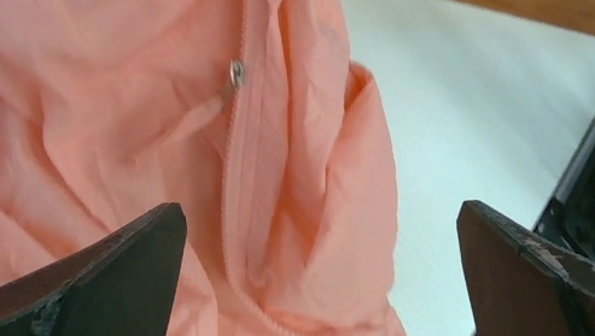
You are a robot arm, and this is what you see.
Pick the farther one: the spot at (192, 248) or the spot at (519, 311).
The spot at (192, 248)
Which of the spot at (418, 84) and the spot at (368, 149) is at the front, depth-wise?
The spot at (368, 149)
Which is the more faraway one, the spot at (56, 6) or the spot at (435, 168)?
The spot at (435, 168)
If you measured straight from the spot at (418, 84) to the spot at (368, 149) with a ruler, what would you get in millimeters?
~149 mm
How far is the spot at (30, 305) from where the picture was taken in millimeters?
~82 mm
